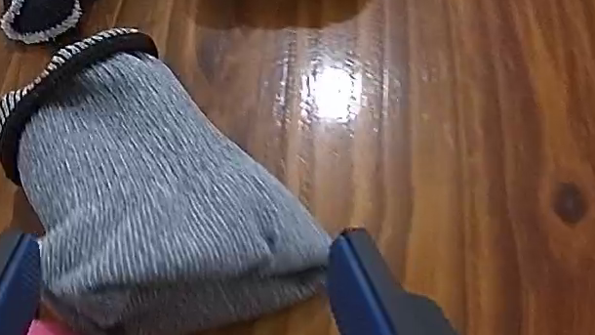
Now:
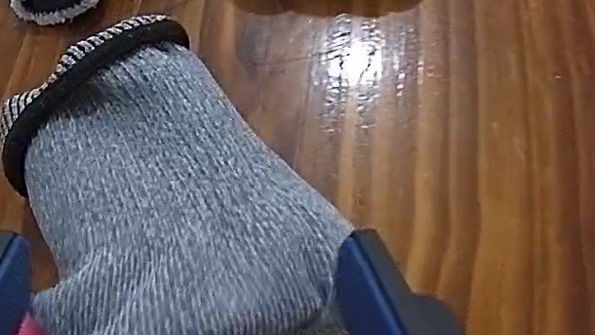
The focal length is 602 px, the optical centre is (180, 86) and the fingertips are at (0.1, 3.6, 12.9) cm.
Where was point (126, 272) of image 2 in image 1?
[106, 221]
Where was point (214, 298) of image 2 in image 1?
[179, 240]
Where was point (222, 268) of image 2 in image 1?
[186, 219]
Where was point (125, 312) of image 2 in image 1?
[105, 248]
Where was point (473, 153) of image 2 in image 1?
[406, 141]
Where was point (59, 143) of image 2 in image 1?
[49, 126]
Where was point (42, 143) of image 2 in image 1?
[35, 127]
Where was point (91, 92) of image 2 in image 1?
[76, 87]
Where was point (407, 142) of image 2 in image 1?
[346, 132]
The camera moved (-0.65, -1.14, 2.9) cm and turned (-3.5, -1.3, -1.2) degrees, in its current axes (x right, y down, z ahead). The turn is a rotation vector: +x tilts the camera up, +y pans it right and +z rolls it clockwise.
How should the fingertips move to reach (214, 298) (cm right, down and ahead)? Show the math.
Match in image 1: (179, 240)
Lens distortion: small
With the camera's turn undone = (179, 240) rotated by (3.5, 1.3, 1.2) degrees = (190, 201)
Disparity in y = 201 − 298 = -97 px
Pixels from centre = 201 − 86 = 115 px
Depth = (focal length × move down − pixels from centre × move ahead) / disparity = (602 × (-1.14) − 115 × 2.9) / (-97) = (-686.28 − 333.5) / (-97) = -1019.78 / (-97) = 10.5 cm
Right of the camera ≈ 0.6 cm
Down from the camera ≈ 3.9 cm
From the fingertips = (right, down, depth) − fingertips = (0.6, 3.9, 10.5) − (0.1, 3.6, 12.9) = (0.5, 0.3, -2.4) cm
Between the fingers? yes
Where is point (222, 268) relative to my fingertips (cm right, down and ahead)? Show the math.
Match in image 1: (186, 219)
Lens distortion: small
With the camera's turn undone = (186, 219) rotated by (3.5, 1.3, 1.2) degrees = (197, 181)
Disparity in y = 181 − 268 = -87 px
Pixels from centre = 181 − 86 = 95 px
Depth = (focal length × move down − pixels from centre × move ahead) / disparity = (602 × (-1.14) − 95 × 2.9) / (-87) = (-686.28 − 275.5) / (-87) = -961.78 / (-87) = 11.1 cm
Right of the camera = (x − centre x) × depth / focal length = (222 − 180) × 11.1 / 602 = 0.8 cm
Down from the camera = (y − centre y) × depth / focal length = (268 − 86) × 11.1 / 602 = 3.4 cm
From the fingertips = (right, down, depth) − fingertips = (0.8, 3.4, 11.1) − (0.1, 3.6, 12.9) = (0.7, -0.2, -1.8) cm
Between the fingers? yes
